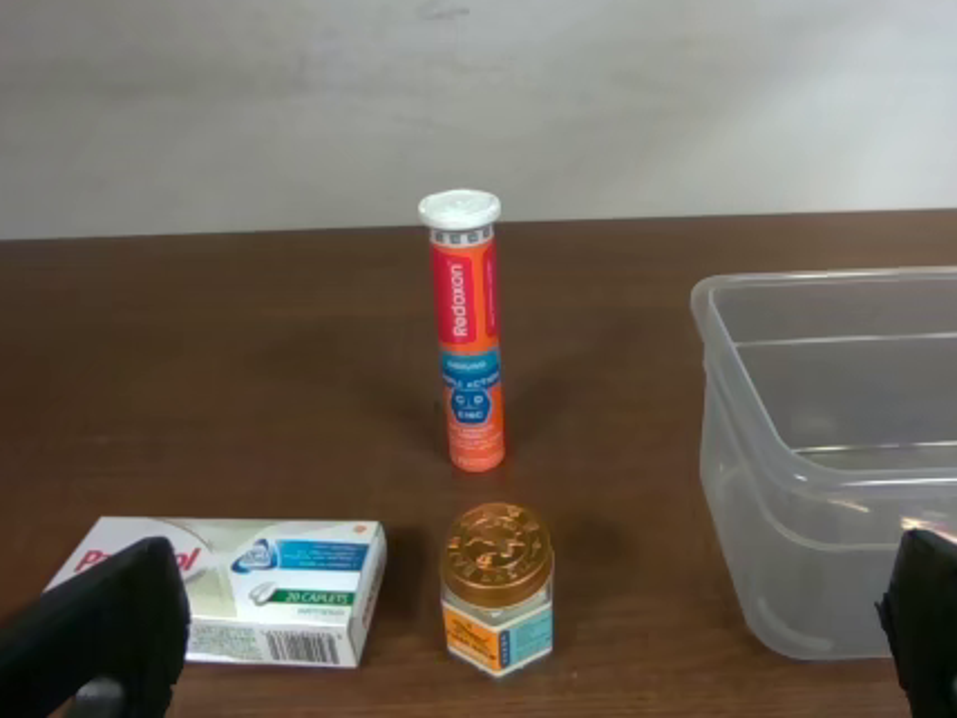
**Question:** Compute the lateral displacement of the white Panadol box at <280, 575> from the center of the fingertips.
A) 10 cm to the left
B) 10 cm to the right
**Answer:** A

**Question:** Homework: in the wrist camera image, how far above or below the gripper axis is the white Panadol box?
A) 13 cm down
B) 13 cm up
**Answer:** A

**Question:** Side offset from my fingertips to the container at <459, 213>?
A) 3 cm to the right
B) 3 cm to the left
**Answer:** B

**Question:** Looking down the gripper's axis, how far ahead of the tips is the white Panadol box?
A) 13 cm
B) 7 cm
C) 23 cm
**Answer:** A

**Question:** Is the gold embossed lid right of the gripper or left of it?
A) left
B) right
**Answer:** A

**Question:** How far must I push the gripper forward so the fingertips line up with the container at <459, 213>?
A) 7 cm
B) 12 cm
C) 21 cm
**Answer:** C

**Question:** How much more forward travel do the fingers need to be level with the gold embossed lid?
A) 12 cm
B) 7 cm
**Answer:** A

